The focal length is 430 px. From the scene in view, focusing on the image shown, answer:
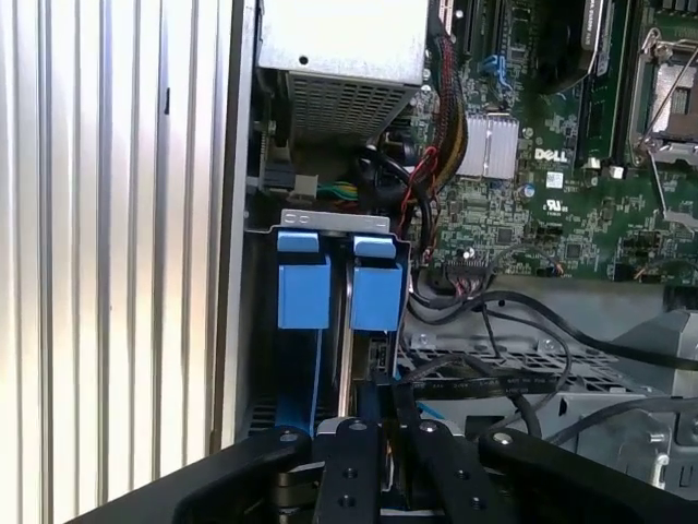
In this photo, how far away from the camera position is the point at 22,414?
30.6cm

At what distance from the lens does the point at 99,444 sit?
0.317 meters

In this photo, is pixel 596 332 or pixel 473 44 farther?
pixel 596 332

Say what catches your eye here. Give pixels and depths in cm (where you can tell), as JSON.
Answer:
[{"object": "black wires", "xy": [513, 382]}, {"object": "ribbed aluminium table", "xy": [110, 274], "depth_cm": 30.9}, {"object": "glossy green board", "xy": [524, 197], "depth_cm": 32.3}, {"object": "perforated grey cage", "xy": [594, 371], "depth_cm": 29.8}]

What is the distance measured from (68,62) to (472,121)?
284 millimetres

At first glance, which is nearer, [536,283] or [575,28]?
[575,28]

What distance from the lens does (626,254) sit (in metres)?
0.342

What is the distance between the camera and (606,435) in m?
0.239

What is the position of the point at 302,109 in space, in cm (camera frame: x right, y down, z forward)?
(-2.2, -7.6, 20.7)

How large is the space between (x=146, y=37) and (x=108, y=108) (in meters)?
0.057

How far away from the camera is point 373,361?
186 mm

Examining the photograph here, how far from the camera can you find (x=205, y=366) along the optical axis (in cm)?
32.6

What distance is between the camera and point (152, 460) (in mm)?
324

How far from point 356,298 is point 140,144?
225mm

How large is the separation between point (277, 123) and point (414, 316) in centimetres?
19.1

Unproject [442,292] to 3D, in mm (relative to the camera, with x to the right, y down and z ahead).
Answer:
(71, 18, 329)

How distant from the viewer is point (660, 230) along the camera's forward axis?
342 millimetres
